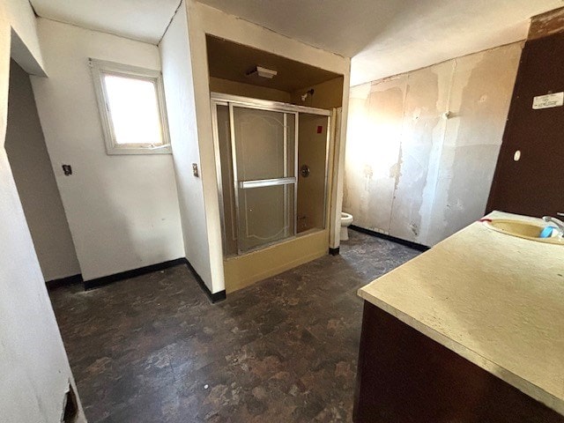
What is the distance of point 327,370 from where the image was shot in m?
1.32

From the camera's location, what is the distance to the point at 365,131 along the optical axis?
3262 mm

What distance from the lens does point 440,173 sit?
260 centimetres

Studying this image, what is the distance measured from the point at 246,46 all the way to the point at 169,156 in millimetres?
1274

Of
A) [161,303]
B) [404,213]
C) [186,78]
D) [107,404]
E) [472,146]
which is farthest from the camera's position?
[404,213]

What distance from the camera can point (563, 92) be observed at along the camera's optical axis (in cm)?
148

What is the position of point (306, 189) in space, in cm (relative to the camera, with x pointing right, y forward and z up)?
(33, 299, 29)

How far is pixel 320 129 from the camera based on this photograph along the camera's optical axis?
8.58 feet

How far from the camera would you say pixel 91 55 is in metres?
1.82

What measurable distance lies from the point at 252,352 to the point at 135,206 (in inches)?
70.2

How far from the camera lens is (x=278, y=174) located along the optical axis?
2.50 m

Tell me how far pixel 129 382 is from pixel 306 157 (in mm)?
2648

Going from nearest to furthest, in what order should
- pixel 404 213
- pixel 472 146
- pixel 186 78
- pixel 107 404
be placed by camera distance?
pixel 107 404 → pixel 186 78 → pixel 472 146 → pixel 404 213

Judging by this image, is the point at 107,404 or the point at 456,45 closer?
the point at 107,404

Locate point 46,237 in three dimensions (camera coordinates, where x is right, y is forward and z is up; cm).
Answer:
(-213, 200, -24)

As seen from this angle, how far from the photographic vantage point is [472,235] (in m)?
1.21

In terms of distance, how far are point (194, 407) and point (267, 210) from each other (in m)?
1.75

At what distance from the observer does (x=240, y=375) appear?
1291 mm

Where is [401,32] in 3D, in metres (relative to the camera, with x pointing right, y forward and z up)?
(0.99, 1.83, 1.49)

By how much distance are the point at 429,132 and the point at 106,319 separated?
373 cm

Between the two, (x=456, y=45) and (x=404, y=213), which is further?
(x=404, y=213)

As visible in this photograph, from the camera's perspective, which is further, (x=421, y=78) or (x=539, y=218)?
(x=421, y=78)

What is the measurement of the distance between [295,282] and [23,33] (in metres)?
2.51
